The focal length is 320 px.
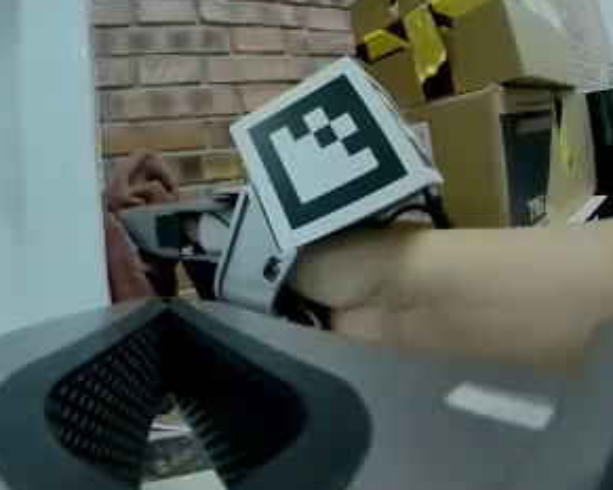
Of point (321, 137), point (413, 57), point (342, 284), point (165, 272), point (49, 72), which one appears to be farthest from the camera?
point (413, 57)

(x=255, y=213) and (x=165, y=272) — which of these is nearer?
(x=255, y=213)

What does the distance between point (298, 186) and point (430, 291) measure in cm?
7.4

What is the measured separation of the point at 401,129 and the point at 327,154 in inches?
1.24

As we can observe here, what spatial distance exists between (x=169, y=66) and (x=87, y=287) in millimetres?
498

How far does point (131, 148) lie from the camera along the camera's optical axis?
0.447 metres

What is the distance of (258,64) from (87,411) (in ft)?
2.024

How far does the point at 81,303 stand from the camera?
102 mm

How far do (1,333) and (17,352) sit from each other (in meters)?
0.081

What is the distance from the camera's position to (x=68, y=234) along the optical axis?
0.094 meters

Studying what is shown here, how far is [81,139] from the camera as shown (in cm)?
8.9

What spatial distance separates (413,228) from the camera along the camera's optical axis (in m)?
0.166

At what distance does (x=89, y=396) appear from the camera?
0.216ft

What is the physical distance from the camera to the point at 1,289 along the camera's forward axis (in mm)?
100

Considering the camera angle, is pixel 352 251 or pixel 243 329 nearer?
pixel 243 329

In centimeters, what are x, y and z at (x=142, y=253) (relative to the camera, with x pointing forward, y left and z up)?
(19.0, 10.2, -1.0)

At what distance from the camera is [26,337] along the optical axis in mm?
65

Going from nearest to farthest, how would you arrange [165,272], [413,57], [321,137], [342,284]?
[321,137]
[342,284]
[165,272]
[413,57]

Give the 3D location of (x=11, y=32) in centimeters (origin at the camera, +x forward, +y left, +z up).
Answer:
(7.7, 12.4, 9.0)

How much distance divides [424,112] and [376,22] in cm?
18.9

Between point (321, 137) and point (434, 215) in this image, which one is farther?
point (434, 215)

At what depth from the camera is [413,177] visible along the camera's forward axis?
0.131 meters

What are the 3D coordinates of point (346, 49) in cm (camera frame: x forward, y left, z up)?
(66.6, -12.0, 42.1)
